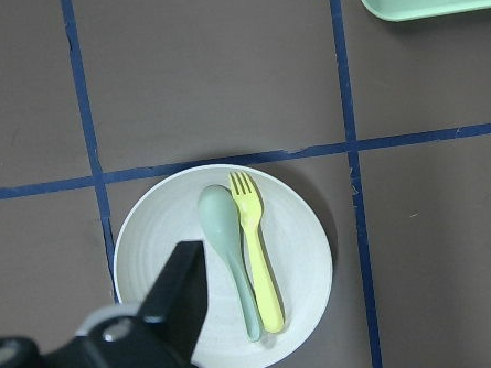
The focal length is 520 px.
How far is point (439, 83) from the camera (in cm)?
47.6
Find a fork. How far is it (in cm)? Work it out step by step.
Pixel: (243, 187)
Endpoints: (240, 172), (277, 332)
Size in pixels = sqrt((277 - 240)**2 + (332 - 172)**2) = 164 px
Real size ~ 15.5 cm
Distance from the camera = focal length * real size / size in pixels = 520 * 15.5 / 164 = 49.1 cm
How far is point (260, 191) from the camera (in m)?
0.49
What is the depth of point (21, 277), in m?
0.49
